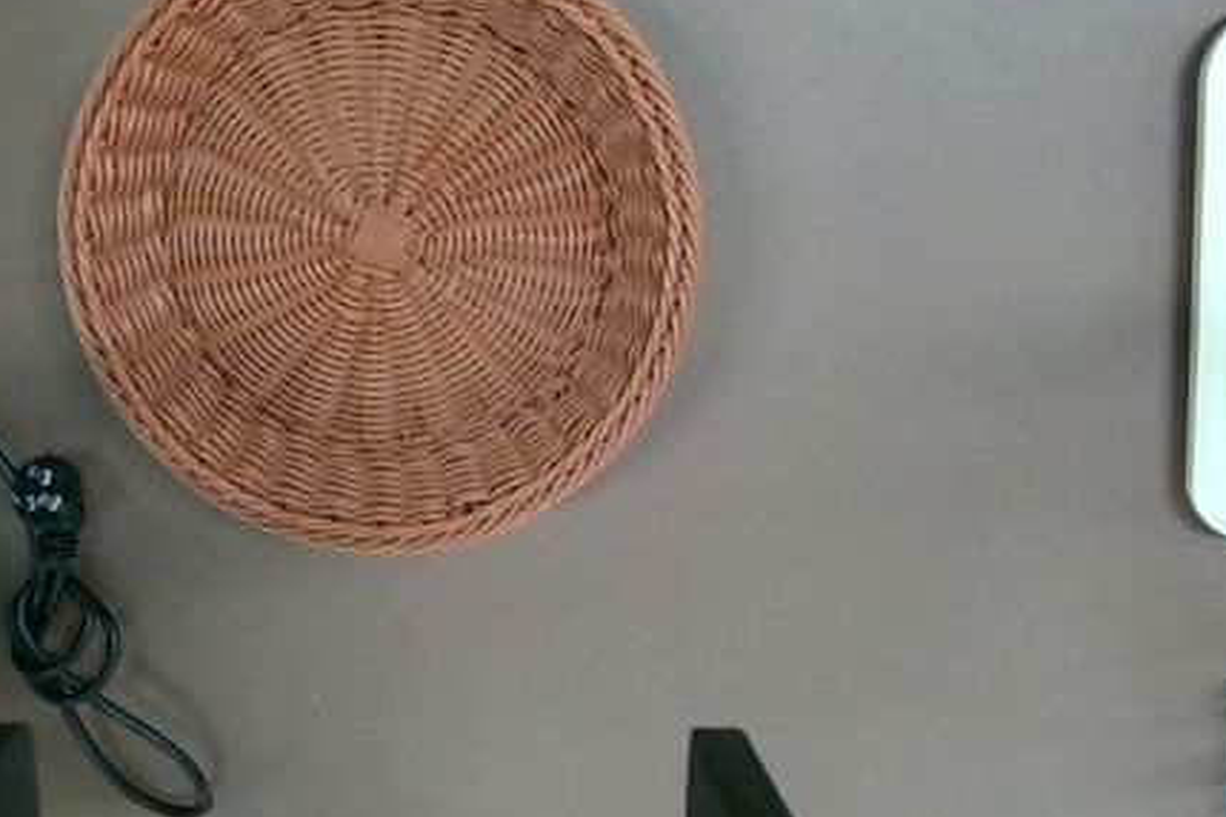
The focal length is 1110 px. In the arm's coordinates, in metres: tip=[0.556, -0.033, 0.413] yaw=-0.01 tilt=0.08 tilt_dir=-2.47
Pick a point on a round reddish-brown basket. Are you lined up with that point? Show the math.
Round reddish-brown basket: pixel (378, 195)
Going straight down, the gripper lands at: (473, 322)
Offset right in the image ≈ -0.045 m
Offset up in the image ≈ 0.063 m
Image right, in the arm's axes = (cos(yaw), sin(yaw)) = (cos(-0.01), sin(-0.01)) = (1.000, -0.010)
Image up, in the arm's axes = (-sin(yaw), cos(yaw)) = (0.010, 1.000)
Move = offset right * image right + offset up * image up = -0.045 * (1.000, -0.010) + 0.063 * (0.010, 1.000) = (-0.044, 0.063) m
New position = tip + move = (0.556, -0.033) + (-0.044, 0.063) = (0.512, 0.030) m
Distance to move = sqrt((-0.044)^2 + 0.063^2) = 0.077 m
Lined up (within 0.02 m)? 0.077 >= 0.02, so no
